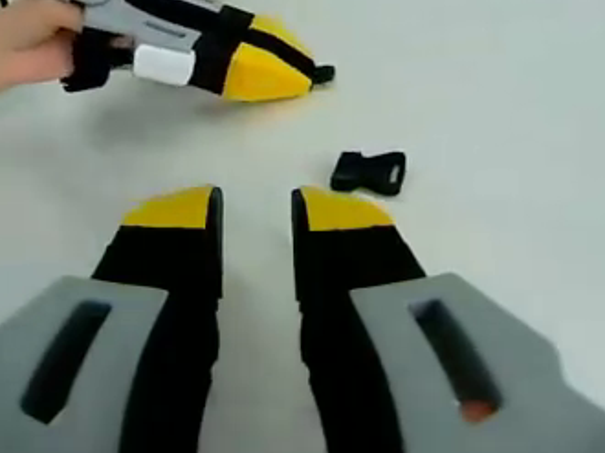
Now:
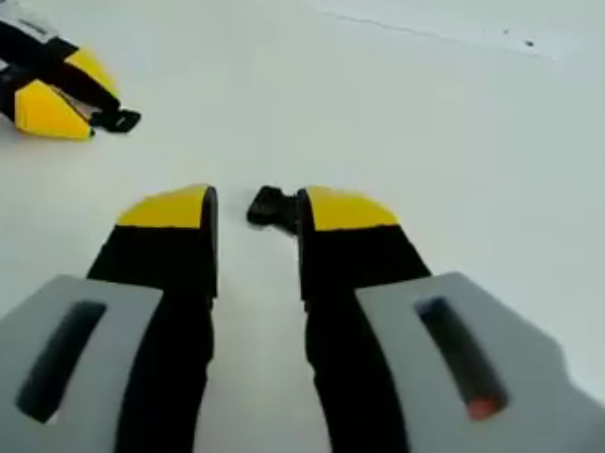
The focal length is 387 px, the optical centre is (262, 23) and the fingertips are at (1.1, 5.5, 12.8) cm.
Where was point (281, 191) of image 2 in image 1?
[362, 155]
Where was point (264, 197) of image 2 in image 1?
[345, 163]
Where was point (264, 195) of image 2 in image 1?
[345, 161]
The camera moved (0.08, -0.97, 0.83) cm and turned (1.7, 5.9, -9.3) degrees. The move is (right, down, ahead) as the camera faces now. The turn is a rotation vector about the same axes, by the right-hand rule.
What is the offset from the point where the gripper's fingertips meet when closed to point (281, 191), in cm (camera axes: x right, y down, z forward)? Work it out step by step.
Same point in image 1: (362, 155)
Lens distortion: too large to triangulate
Estimated depth ≈ 15.4 cm
Right of the camera ≈ 0.8 cm
Down from the camera ≈ 7.2 cm
From the fingertips = (right, down, depth) − fingertips = (0.8, 7.2, 15.4) − (1.1, 5.5, 12.8) = (-0.3, 1.7, 2.6) cm
Between the fingers? no
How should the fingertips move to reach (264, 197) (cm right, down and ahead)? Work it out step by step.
Same point in image 1: (345, 163)
Lens distortion: too large to triangulate
Estimated depth ≈ 15.0 cm
Right of the camera ≈ 0.1 cm
Down from the camera ≈ 7.2 cm
From the fingertips = (right, down, depth) − fingertips = (0.1, 7.2, 15.0) − (1.1, 5.5, 12.8) = (-1.0, 1.7, 2.2) cm
Between the fingers? no
